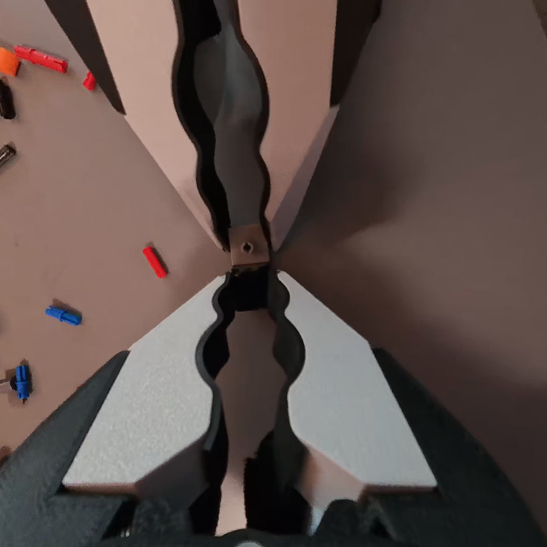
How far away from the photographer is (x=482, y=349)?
0.529ft

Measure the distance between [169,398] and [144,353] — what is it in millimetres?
18

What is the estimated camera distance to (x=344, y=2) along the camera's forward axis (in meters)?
0.098

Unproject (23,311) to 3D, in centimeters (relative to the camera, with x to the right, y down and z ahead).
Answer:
(-12.4, 2.1, 16.9)

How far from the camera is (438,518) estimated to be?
0.055m

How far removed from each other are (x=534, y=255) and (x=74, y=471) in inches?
7.22

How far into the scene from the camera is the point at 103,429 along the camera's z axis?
0.220 ft

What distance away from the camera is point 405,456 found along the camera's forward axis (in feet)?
0.214

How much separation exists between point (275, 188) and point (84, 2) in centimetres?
7.2

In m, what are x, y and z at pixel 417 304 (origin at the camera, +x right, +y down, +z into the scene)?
(0.063, 0.016, 0.163)

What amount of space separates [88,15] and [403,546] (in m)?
0.140

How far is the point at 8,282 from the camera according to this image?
170 mm

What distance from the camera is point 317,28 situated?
0.101 metres

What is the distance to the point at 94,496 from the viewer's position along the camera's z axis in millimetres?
56
